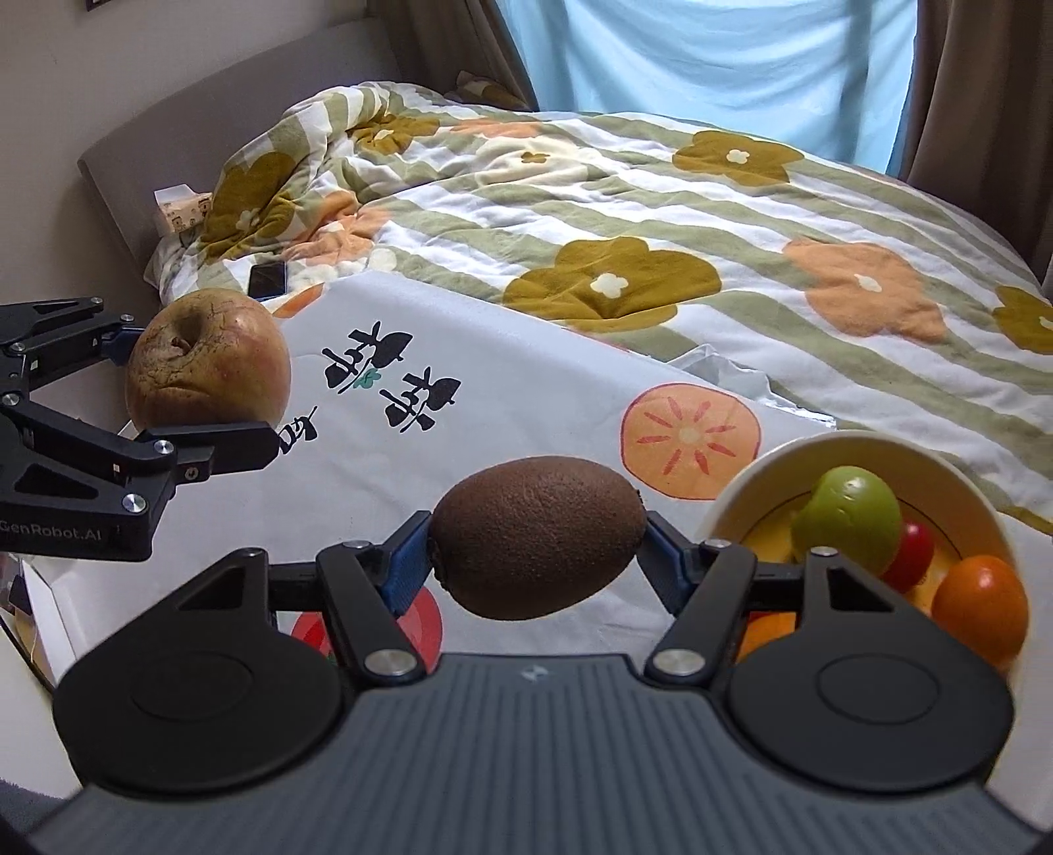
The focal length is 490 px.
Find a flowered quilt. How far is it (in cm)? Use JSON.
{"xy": [882, 310], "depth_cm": 58.4}
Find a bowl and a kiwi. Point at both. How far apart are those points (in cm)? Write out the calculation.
Bowl: at (755, 509), depth ≈ 22.2 cm
Kiwi: at (528, 535), depth ≈ 11.3 cm
Gap in the image plane ≈ 11.4 cm
Depth gap = 22.2 − 11.3 = 10.9 cm
Total distance = √(gap in the image plane² + depth gap²) = √(11.4² + 10.9²) = 15.8 cm
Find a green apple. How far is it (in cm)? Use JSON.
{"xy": [849, 512], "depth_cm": 17.8}
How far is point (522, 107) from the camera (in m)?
1.47
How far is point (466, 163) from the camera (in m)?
1.01
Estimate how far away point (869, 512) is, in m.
0.17
